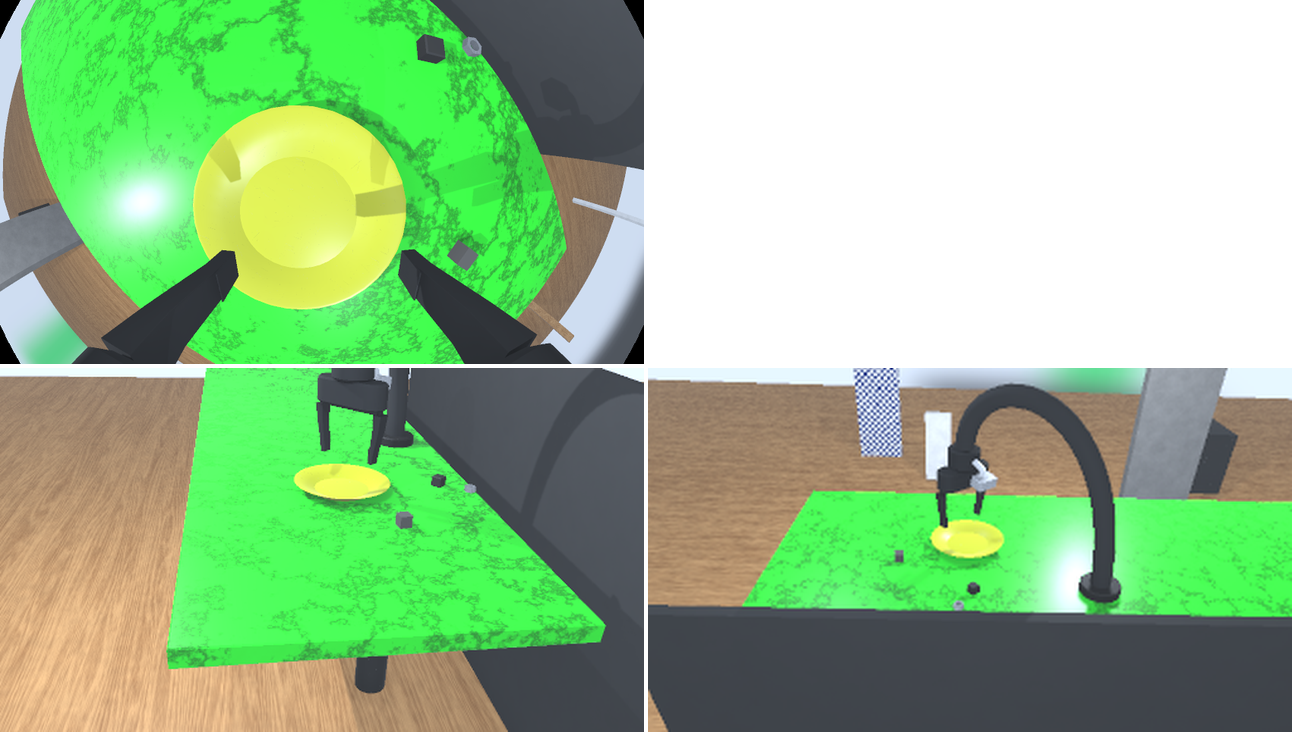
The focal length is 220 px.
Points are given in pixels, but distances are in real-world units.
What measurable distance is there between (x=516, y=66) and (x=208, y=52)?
0.583 metres

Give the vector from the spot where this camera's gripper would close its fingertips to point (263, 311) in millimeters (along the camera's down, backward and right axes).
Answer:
(92, -86, -62)

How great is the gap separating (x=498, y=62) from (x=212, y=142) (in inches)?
23.63

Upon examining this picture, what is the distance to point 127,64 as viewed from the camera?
153mm

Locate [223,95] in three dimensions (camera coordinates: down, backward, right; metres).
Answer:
(-0.076, -0.167, -0.086)

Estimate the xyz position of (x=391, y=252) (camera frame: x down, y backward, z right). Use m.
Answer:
(0.061, -0.176, 0.059)

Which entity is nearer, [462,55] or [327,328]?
[462,55]

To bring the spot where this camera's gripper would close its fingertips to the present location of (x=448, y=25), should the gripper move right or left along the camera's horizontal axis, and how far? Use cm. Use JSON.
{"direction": "right", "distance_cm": 13.4}

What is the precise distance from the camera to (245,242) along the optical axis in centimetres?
18.4

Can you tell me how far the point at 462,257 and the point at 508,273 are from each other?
14.4 centimetres

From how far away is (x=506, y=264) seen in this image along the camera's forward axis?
0.694 ft

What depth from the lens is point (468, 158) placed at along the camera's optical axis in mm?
185

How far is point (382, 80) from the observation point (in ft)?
0.559

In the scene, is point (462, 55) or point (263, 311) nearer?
point (462, 55)

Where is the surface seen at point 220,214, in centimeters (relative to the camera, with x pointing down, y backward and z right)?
(2.8, -17.4, -8.7)

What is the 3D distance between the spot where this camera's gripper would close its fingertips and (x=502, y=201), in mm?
229

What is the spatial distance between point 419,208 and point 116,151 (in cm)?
33.0

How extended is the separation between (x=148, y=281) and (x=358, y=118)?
0.308 m

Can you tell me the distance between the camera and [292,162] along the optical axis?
175 mm

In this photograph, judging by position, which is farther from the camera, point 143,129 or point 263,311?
point 263,311

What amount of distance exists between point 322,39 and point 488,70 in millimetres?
183

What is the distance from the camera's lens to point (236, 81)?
0.166 m

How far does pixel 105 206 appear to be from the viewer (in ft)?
0.585

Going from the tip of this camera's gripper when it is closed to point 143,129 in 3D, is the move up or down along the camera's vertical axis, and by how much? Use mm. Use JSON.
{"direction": "up", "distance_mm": 103}

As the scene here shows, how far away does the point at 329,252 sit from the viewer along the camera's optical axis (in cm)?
19.0
